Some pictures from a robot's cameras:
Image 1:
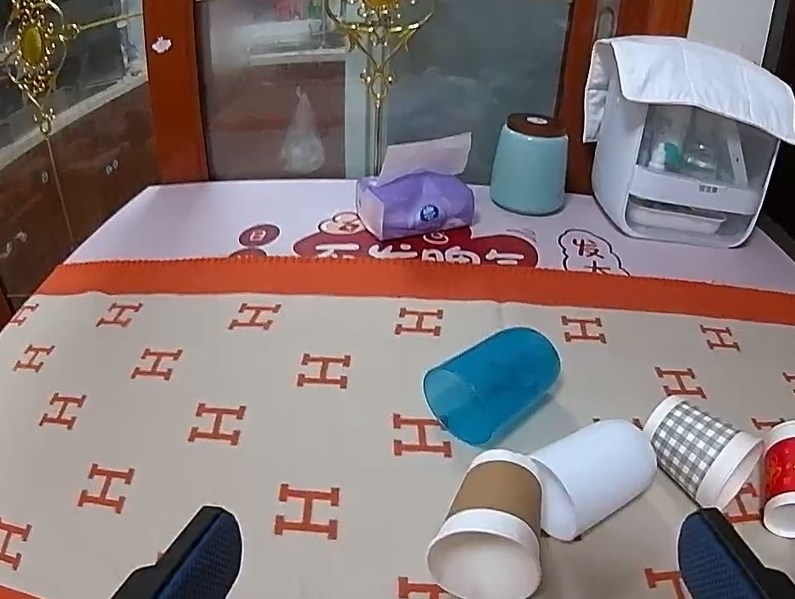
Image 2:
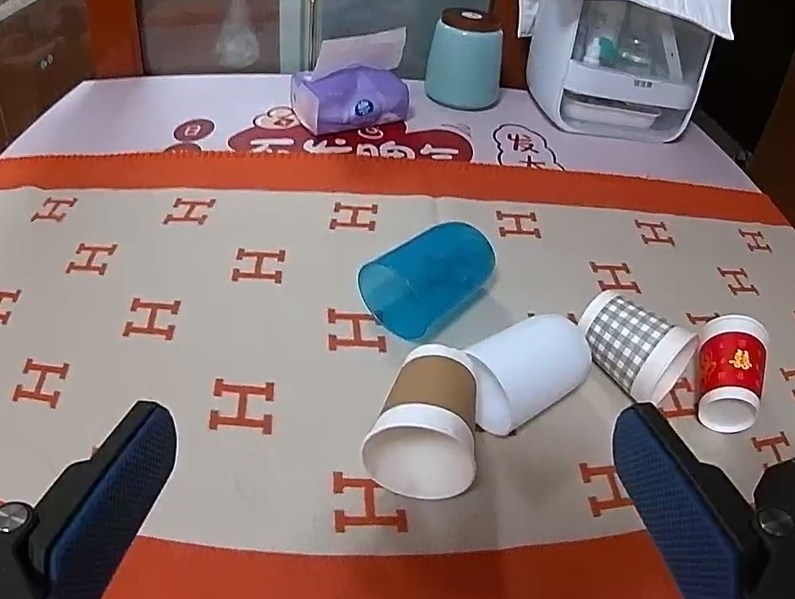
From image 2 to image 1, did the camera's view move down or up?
up
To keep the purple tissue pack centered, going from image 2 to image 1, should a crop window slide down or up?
down
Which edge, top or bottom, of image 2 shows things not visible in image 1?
bottom
